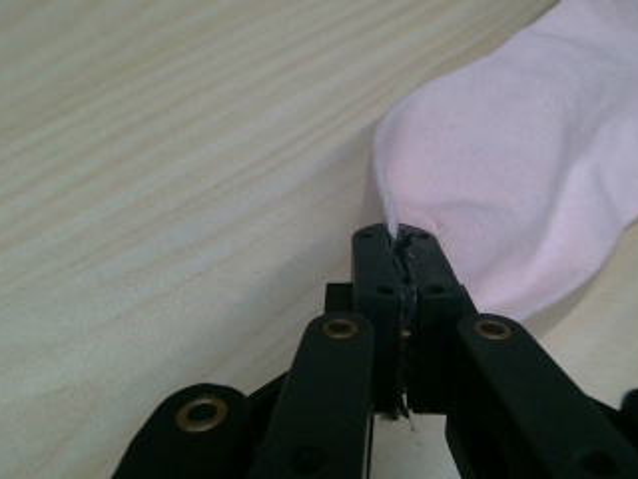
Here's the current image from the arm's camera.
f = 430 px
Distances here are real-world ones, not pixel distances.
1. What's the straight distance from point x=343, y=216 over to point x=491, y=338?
8.3 cm
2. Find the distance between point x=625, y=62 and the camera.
16.2 cm
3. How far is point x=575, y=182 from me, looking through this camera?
13.6 cm
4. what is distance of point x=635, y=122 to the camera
15.6 cm
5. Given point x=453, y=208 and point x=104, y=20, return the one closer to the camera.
Point x=453, y=208
